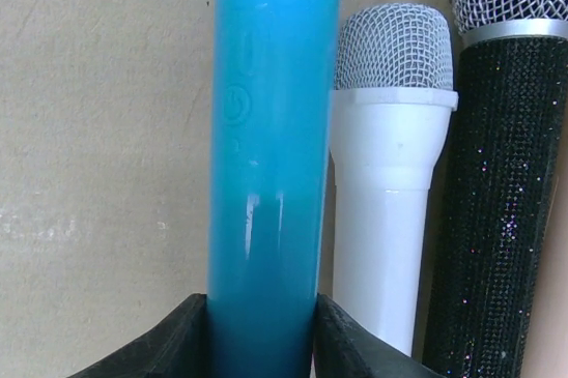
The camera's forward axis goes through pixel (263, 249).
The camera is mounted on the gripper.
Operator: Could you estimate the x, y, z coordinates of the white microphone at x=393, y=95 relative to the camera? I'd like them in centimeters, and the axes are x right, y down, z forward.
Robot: (4.4, -5.2, 15.2)
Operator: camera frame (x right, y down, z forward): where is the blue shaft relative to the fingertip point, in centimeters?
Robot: (0.5, -7.9, -4.2)
